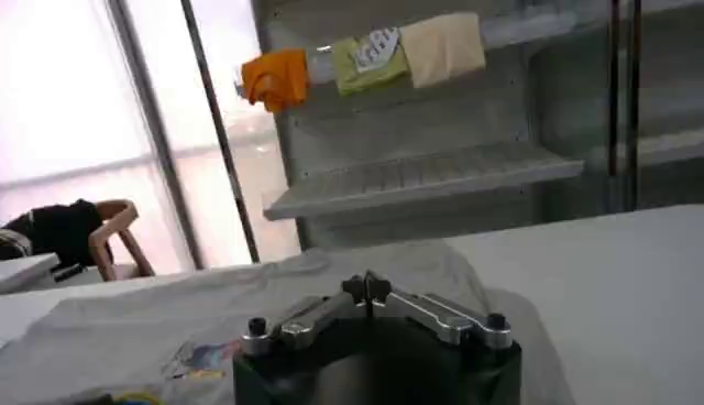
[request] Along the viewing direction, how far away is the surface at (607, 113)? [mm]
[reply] 826 millimeters
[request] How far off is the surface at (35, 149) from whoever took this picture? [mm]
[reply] 1874 millimeters
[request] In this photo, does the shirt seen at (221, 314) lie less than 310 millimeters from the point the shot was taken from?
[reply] no
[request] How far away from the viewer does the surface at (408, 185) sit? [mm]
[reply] 1050 millimeters
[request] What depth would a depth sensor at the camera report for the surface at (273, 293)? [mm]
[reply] 438 millimeters
